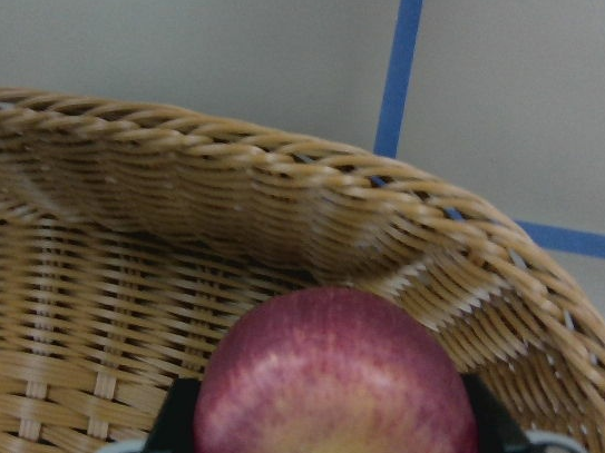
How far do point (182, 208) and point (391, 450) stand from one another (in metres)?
0.117

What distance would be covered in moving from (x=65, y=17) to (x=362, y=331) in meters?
0.209

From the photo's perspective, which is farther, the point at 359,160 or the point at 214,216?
the point at 214,216

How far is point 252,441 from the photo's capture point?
0.123 m

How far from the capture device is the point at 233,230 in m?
0.204

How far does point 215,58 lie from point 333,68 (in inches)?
2.12

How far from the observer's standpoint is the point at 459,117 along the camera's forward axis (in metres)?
0.227

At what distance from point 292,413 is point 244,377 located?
0.015 meters

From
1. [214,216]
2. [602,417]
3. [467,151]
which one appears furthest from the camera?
[467,151]

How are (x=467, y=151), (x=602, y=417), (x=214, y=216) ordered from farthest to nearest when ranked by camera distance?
(x=467, y=151) > (x=214, y=216) > (x=602, y=417)

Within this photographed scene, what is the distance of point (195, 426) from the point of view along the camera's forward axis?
0.131 meters

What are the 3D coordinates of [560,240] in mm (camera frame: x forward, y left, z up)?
(222, -109, -6)

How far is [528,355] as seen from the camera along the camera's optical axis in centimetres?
17.9

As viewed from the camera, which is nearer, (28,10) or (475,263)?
(475,263)

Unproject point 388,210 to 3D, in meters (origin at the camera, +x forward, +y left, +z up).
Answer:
(0.163, -0.027, 0.005)

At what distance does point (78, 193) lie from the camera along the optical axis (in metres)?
0.205

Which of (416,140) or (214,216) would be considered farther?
(416,140)

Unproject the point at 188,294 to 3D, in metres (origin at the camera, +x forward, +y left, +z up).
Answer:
(0.218, 0.048, -0.029)

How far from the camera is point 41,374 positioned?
21.8 centimetres

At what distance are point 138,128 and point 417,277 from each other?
0.111m

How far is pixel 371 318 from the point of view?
0.454 ft

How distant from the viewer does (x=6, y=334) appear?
0.721 ft

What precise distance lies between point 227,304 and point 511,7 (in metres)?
0.179
